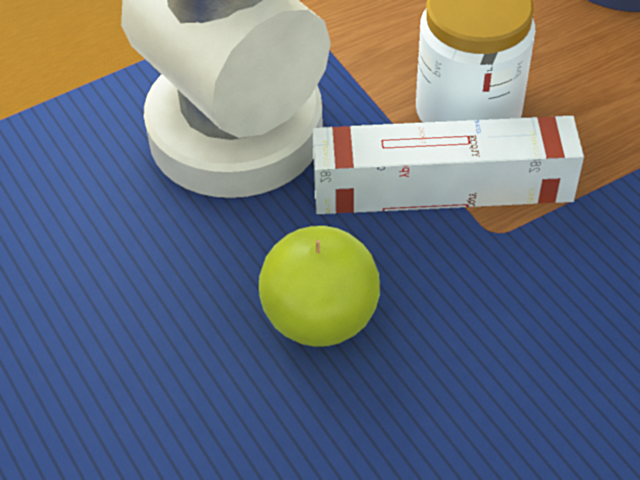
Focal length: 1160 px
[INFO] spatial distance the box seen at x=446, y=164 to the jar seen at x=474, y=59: 7.4 centimeters
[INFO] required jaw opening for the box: 6.0 centimeters
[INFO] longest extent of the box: 18.2 centimeters
